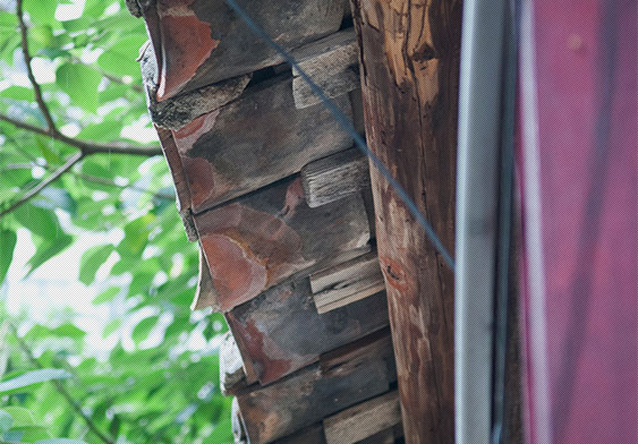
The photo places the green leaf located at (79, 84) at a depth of 138 cm.
